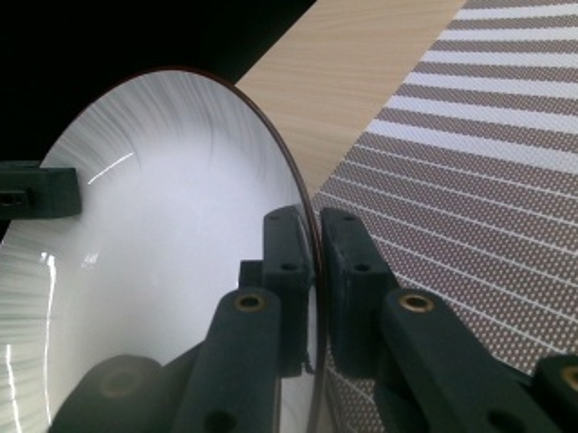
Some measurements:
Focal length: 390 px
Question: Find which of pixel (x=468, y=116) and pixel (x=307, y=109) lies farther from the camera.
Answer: pixel (x=307, y=109)

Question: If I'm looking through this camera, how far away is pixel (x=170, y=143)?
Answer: 16.8 cm

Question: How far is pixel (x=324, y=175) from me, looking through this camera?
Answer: 23.7 cm

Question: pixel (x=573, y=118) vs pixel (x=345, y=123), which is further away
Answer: pixel (x=345, y=123)

